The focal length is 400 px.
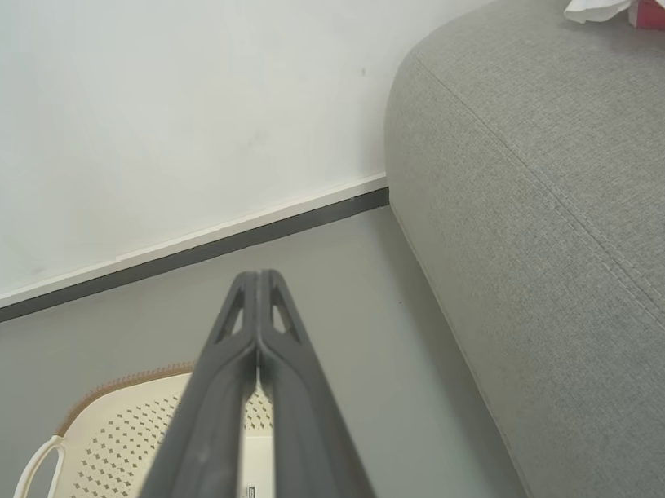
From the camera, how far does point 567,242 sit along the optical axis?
256mm

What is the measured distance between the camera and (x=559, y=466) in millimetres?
263

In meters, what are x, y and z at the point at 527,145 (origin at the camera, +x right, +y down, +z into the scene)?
(0.135, -0.072, 0.303)

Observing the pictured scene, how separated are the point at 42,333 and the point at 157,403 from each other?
44.0 centimetres

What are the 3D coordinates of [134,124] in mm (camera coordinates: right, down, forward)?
(-296, -189, 571)

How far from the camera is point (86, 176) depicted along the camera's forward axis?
1.983 ft

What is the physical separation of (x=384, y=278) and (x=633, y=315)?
17.26 inches

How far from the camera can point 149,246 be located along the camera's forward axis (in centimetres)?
71.9

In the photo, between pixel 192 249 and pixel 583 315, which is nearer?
pixel 583 315

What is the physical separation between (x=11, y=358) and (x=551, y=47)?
94.9cm

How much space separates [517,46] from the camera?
0.37m

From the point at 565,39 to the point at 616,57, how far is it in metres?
0.05

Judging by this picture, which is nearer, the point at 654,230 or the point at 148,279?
the point at 654,230

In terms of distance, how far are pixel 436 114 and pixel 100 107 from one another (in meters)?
0.46

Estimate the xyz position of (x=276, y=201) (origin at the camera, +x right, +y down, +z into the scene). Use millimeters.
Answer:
(-101, -85, 713)

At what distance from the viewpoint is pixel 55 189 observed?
1.989ft

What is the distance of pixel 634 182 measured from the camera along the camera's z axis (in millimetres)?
245

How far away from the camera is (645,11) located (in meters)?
0.30

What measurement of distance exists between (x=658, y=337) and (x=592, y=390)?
4.4cm

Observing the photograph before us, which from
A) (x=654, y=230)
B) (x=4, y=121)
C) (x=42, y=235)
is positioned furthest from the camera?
(x=42, y=235)

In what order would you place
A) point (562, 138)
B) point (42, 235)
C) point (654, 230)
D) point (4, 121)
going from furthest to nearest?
point (42, 235)
point (4, 121)
point (562, 138)
point (654, 230)

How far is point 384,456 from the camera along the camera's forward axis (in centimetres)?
46.7

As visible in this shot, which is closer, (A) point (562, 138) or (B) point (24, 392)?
(A) point (562, 138)
